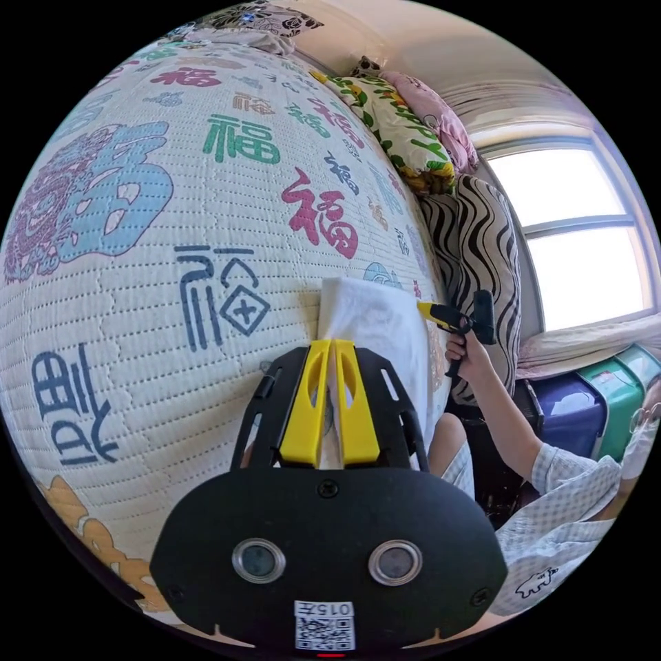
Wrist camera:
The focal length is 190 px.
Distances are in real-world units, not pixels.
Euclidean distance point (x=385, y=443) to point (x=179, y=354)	0.125 meters
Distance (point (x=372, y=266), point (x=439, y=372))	0.400 meters
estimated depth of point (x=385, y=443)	0.064 meters
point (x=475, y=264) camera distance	0.625 meters
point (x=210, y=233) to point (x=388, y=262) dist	0.292 meters
